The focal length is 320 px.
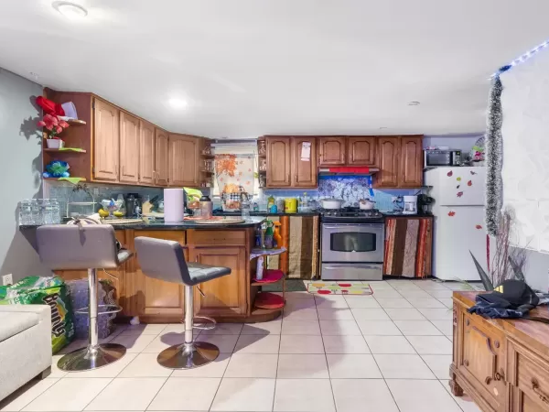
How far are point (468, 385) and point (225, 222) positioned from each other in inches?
78.5

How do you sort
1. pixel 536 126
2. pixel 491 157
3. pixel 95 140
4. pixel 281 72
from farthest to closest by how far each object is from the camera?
pixel 95 140
pixel 281 72
pixel 491 157
pixel 536 126

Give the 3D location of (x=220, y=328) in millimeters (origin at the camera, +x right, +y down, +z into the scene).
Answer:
(-459, 1064, 2831)

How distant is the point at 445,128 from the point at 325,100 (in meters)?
2.20

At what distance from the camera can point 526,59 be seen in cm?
204

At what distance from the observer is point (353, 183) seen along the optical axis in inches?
200

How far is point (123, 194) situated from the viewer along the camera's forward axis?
4347mm

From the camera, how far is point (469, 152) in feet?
15.5

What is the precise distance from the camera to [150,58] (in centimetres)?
235

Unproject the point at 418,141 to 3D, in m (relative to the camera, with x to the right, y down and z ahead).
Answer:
(2.17, -0.97, 4.69)

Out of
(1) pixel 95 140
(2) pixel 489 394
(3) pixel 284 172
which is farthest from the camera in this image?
(3) pixel 284 172

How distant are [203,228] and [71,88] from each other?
1786 millimetres

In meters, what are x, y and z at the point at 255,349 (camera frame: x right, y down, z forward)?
(-0.14, 1.08, 2.43)

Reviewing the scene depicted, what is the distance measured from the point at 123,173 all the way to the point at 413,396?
339 centimetres

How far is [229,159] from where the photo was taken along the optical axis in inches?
209

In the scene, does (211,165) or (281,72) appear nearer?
(281,72)

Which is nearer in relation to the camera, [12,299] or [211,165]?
[12,299]

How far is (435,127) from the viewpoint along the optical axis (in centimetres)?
429

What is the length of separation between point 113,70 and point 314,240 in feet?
10.2

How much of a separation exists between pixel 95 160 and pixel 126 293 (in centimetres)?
130

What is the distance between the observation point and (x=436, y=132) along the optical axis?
15.0 feet

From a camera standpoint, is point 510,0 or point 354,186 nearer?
point 510,0

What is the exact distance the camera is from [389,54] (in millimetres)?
2187
